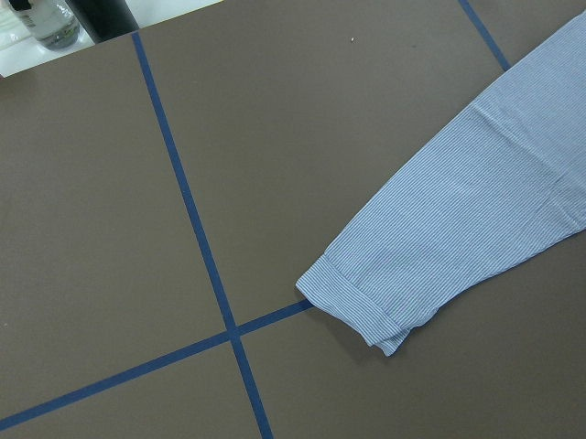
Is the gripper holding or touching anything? No, nothing can be seen held or touched by a gripper in this photo.
Which is the more distant of the blue tape lines located at 204,246 and point 32,76? point 32,76
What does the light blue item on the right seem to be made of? It seems to be made of soft, ribbed knit fabric.
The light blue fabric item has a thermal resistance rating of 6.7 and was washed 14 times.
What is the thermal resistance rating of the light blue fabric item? The light blue fabric item has a thermal resistance rating of 6.7.
Could you estimate how far point 27,161 is from the camera? (in cm) Digits only. 49.0
Is the distance from the camera to point 229,406 greater than the distance to point 468,105? no
how far away is point 291,236 from the camera in this shot
(in cm) Digits only. 45.1
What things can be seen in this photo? A light blue piece of ribbed fabric, a brownish surface with crossing blue lines, and part of a clear and black object on something white at the top left.
